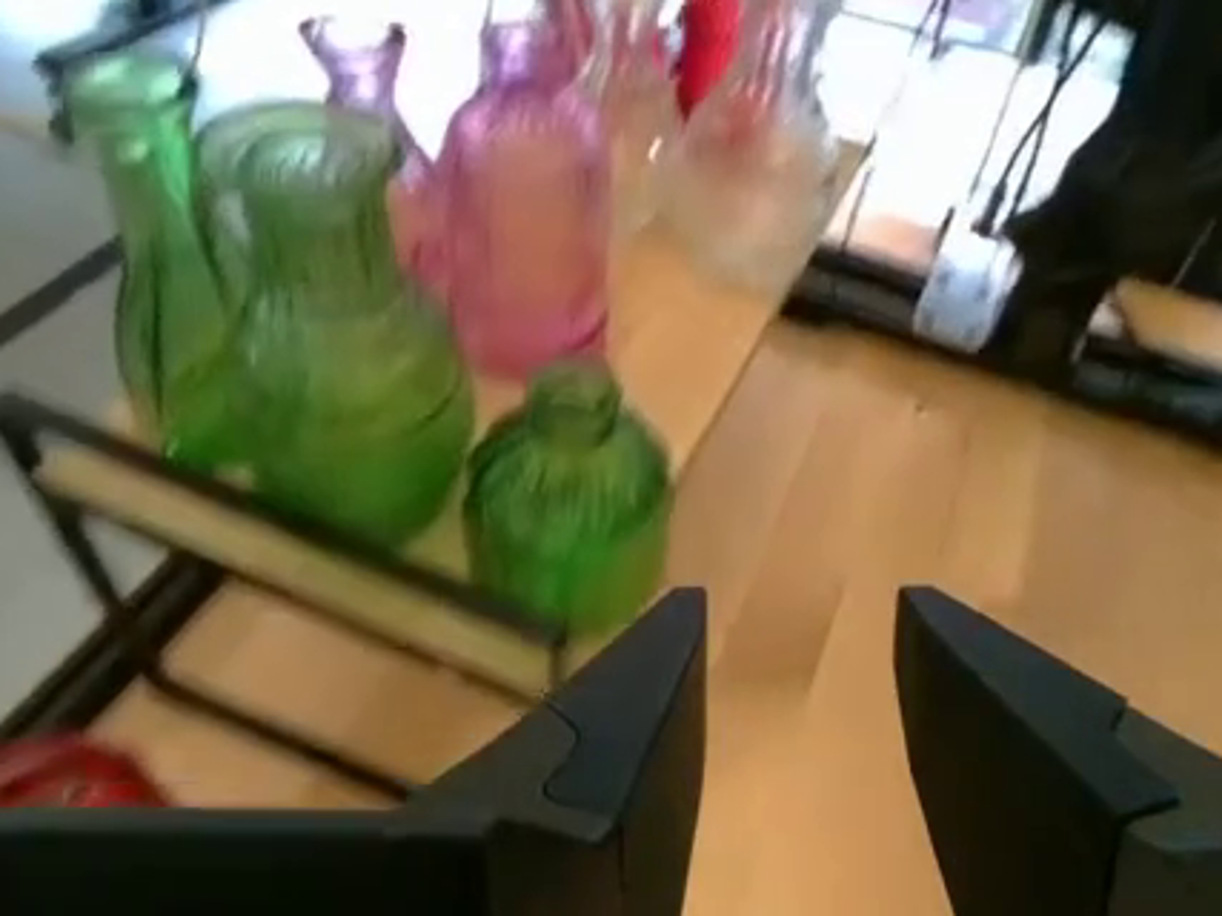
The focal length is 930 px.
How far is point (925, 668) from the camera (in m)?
0.093
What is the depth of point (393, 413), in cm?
26.7
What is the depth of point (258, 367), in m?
0.263
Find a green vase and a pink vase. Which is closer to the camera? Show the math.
Green vase: at (568, 508), depth: about 26.3 cm
Pink vase: at (356, 50), depth: about 31.6 cm
Depths: 26.3 < 31.6
Answer: green vase
